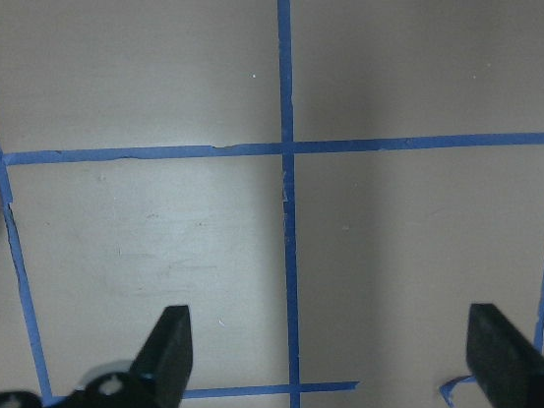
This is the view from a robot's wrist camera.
camera range to pixel 250,212: 40.0 centimeters
pixel 321,375 to pixel 236,146 depth separation: 6.2 centimeters
closer to viewer pixel 538,385 vs pixel 422,351: Pixel 538,385
depth of pixel 1,134: 38.1 centimeters
pixel 455,62 depth estimate: 36.3 centimeters
real distance pixel 250,212 to pixel 538,385: 31.1 centimeters
straight-line distance pixel 236,146 to pixel 1,134: 18.9 centimeters
Distance (pixel 321,375, pixel 455,62): 30.9 centimeters
